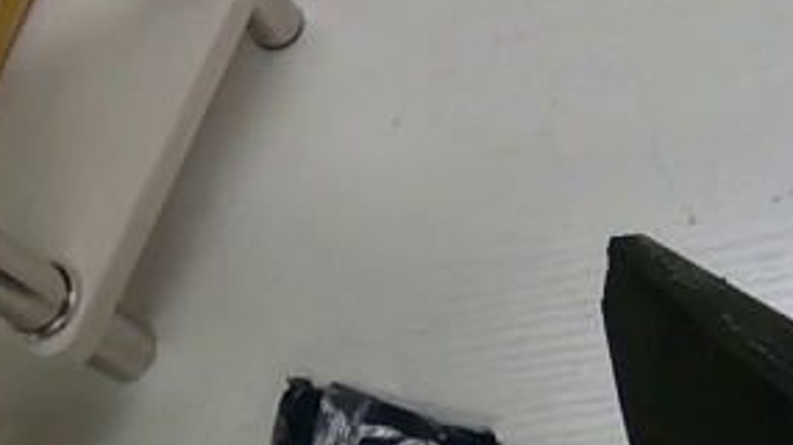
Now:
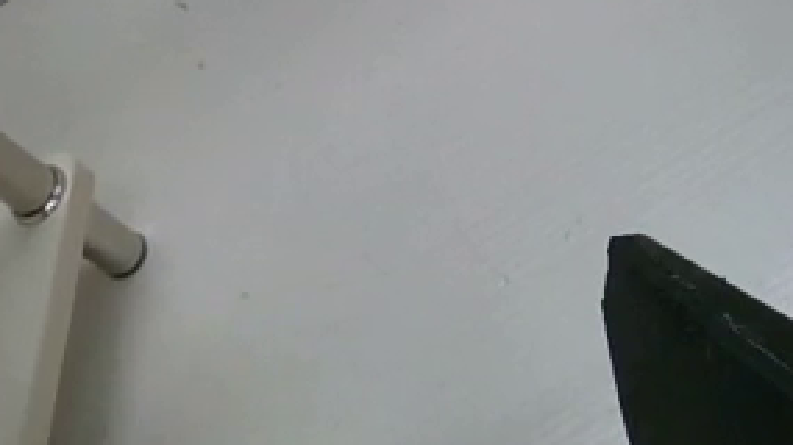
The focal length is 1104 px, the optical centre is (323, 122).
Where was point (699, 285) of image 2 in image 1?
on the gripper
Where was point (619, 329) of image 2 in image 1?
on the gripper
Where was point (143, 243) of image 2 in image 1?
[301, 21]
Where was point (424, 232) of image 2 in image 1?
[617, 130]
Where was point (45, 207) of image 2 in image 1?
out of view
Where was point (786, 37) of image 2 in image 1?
out of view
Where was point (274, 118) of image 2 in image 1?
out of view
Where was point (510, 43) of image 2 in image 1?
out of view
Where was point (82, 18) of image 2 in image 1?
out of view
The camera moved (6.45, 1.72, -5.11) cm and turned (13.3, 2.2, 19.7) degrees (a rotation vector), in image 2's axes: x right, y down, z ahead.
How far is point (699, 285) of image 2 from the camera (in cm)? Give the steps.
Same point in image 1: it moves with the camera, so can't triangulate
Estimated depth ≈ 11.9 cm
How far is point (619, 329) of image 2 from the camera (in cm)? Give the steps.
Same point in image 1: it moves with the camera, so can't triangulate
Estimated depth ≈ 14.0 cm
